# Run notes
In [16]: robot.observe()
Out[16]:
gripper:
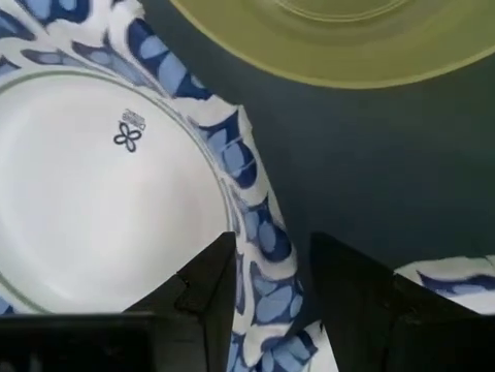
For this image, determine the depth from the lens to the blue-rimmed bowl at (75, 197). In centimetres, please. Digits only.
13.9
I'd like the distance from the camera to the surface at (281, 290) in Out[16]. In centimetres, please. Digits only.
11.4
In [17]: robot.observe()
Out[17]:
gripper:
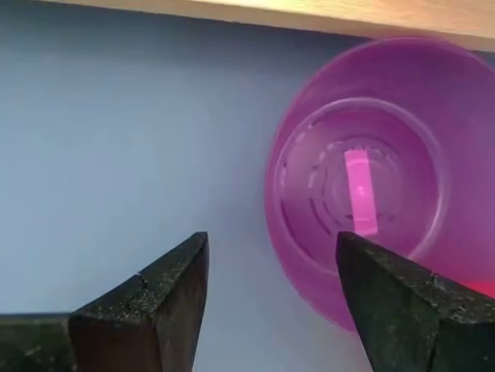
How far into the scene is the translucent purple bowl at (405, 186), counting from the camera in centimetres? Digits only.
17.9
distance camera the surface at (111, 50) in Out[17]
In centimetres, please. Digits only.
15.8
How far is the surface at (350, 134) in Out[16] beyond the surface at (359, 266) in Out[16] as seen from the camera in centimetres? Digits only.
4.9
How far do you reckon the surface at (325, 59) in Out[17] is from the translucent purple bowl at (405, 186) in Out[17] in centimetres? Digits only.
8.0
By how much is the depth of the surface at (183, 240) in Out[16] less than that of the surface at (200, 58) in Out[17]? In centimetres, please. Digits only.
3.1
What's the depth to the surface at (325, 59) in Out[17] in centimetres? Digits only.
17.4
